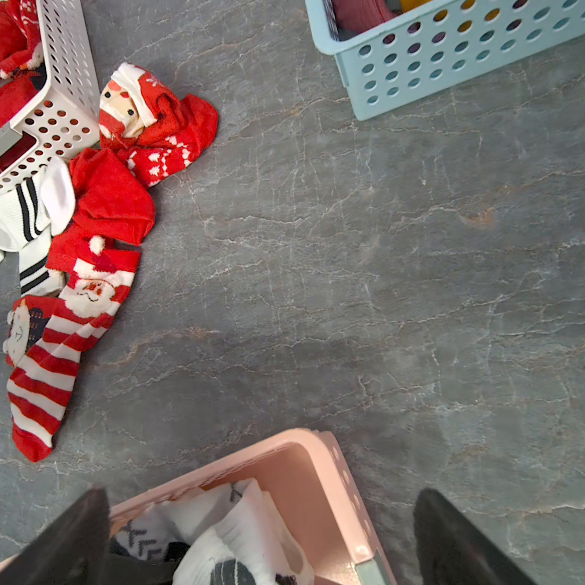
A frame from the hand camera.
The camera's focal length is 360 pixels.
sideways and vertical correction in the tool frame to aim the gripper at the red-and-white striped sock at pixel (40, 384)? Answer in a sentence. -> The in-plane displacement from the gripper axis to the red-and-white striped sock at pixel (40, 384) amounts to 0.225 metres to the left and 0.140 metres down.
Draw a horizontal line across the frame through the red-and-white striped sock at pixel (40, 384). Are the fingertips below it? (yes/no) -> Yes.
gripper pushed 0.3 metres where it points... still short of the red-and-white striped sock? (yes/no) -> No.
